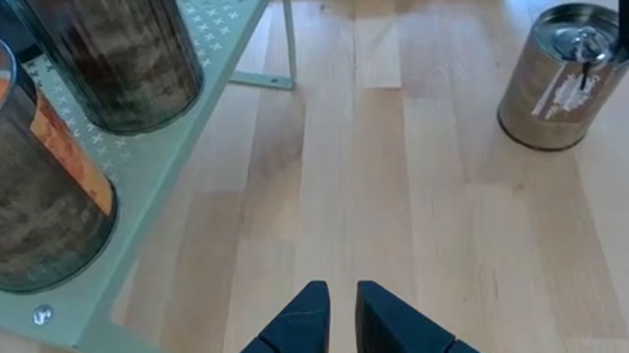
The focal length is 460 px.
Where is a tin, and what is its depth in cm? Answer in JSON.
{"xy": [572, 66], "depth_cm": 32.8}
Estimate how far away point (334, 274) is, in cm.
35.3
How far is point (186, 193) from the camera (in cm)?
40.5
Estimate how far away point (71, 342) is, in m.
0.20
